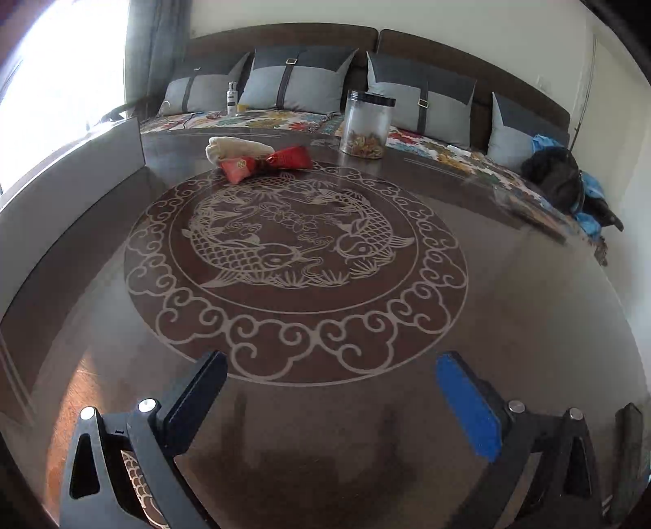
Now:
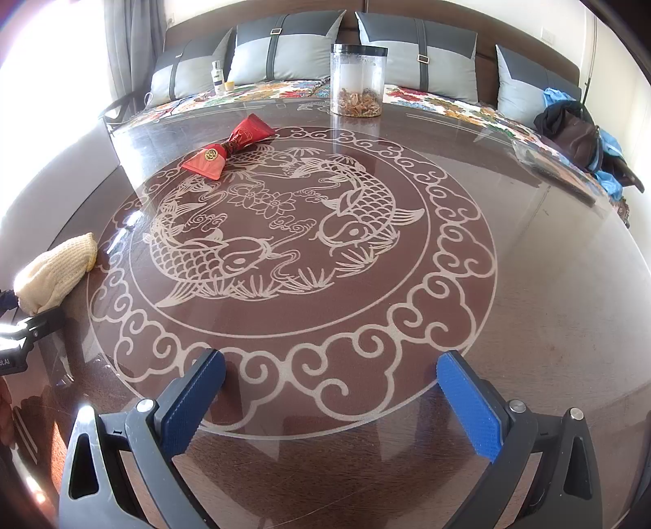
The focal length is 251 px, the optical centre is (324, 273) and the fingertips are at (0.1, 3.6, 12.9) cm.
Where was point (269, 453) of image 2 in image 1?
[302, 396]
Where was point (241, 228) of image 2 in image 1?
[274, 236]
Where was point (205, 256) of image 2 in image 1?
[245, 253]
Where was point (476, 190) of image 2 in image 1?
[456, 226]
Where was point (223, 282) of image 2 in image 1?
[263, 273]
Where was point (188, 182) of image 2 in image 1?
[221, 193]
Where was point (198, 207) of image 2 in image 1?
[234, 216]
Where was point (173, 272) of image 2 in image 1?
[216, 262]
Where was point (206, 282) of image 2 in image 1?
[248, 272]
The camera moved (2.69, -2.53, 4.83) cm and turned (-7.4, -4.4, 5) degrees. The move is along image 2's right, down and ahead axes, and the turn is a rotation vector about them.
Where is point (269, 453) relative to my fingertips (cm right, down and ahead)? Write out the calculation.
Match in image 1: (302, 396)
Lens distortion: too large to triangulate
Depth ≈ 8.6 cm
Right of the camera ≈ -2.4 cm
Down from the camera ≈ 7.8 cm
Offset = (right, down, depth) - fingertips = (-2.4, 7.8, 8.6) - (0.1, 3.6, 12.9) = (-2.5, 4.2, -4.3) cm
If I closed now, would that point be between the fingertips? no
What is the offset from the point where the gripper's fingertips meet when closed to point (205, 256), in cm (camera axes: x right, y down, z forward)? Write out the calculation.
Match in image 1: (245, 253)
Lens distortion: too large to triangulate
Depth ≈ 15.3 cm
Right of the camera ≈ -7.9 cm
Down from the camera ≈ -1.1 cm
Offset = (right, down, depth) - fingertips = (-7.9, -1.1, 15.3) - (0.1, 3.6, 12.9) = (-8.0, -4.7, 2.4) cm
If I closed now, would that point be between the fingertips? no
